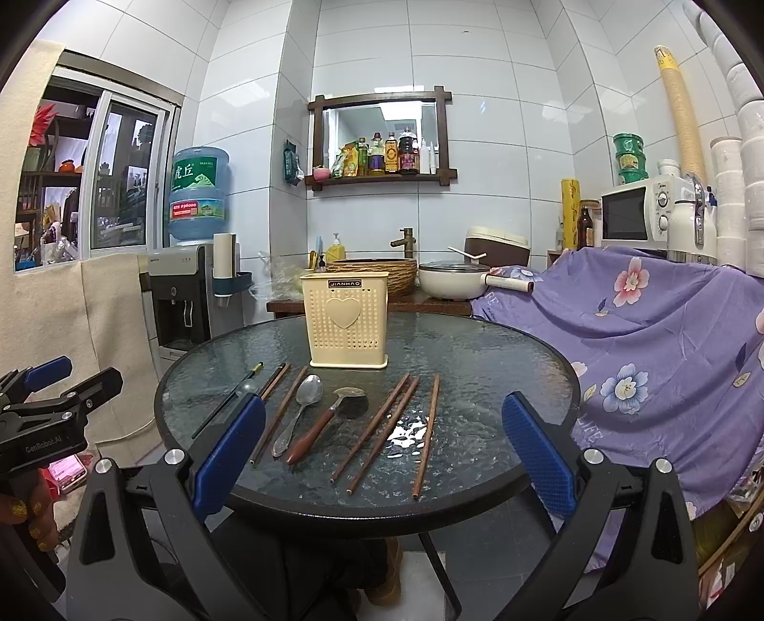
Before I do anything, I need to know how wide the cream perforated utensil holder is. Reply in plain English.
The width of the cream perforated utensil holder is 13.3 centimetres.
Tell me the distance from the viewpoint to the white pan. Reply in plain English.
Seen from the camera, the white pan lies at a depth of 103.1 centimetres.
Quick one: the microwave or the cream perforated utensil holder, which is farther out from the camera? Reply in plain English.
Of the cream perforated utensil holder and the microwave, the camera is farther from the microwave.
